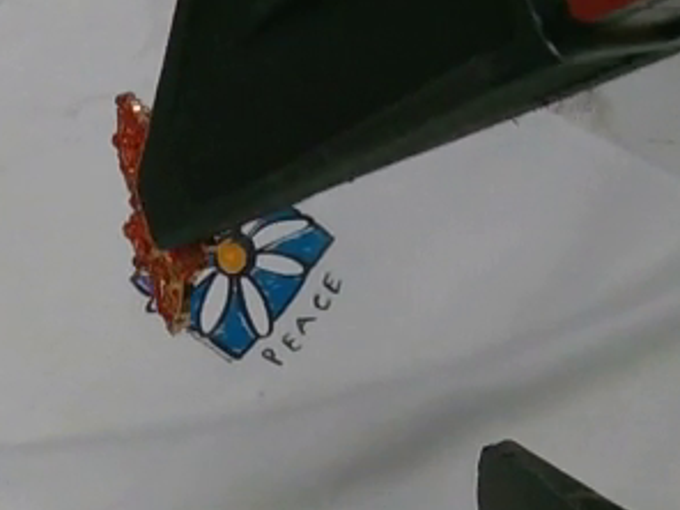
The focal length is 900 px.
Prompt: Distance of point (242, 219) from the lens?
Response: 13.0 centimetres

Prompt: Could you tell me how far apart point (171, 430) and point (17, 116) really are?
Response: 19.3 centimetres

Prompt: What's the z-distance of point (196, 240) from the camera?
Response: 13.6 centimetres

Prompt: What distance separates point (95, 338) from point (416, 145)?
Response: 31.3 centimetres

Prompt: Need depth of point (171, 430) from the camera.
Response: 37.0 centimetres

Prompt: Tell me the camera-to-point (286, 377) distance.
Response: 38.2 centimetres

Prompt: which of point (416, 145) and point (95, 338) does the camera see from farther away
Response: point (95, 338)

